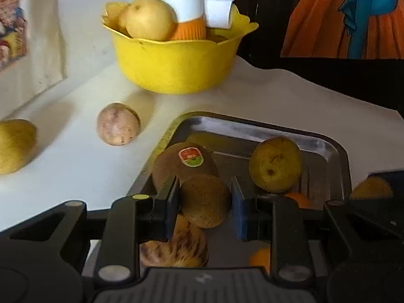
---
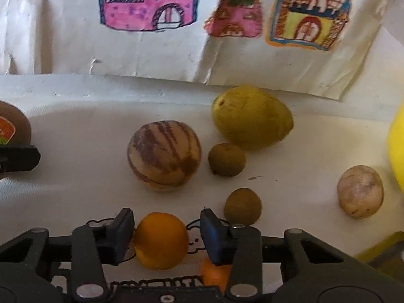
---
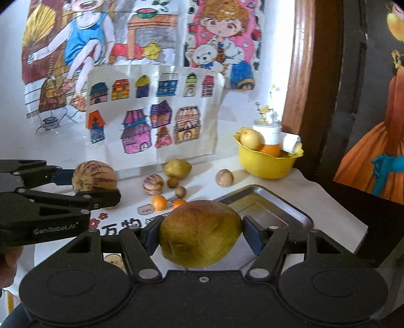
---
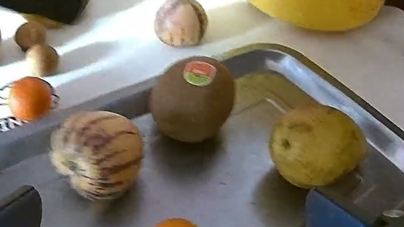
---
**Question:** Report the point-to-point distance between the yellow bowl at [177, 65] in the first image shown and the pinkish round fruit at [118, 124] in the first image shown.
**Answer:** That's roughly 10.3 centimetres.

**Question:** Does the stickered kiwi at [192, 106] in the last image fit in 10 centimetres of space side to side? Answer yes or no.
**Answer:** yes

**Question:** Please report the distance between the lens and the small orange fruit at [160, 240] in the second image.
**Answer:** Its depth is about 13.8 centimetres.

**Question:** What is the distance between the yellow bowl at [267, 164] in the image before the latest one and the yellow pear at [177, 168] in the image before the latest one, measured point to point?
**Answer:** Roughly 23.7 centimetres.

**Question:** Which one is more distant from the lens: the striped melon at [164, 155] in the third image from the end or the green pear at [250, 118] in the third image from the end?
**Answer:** The green pear lies farther out.

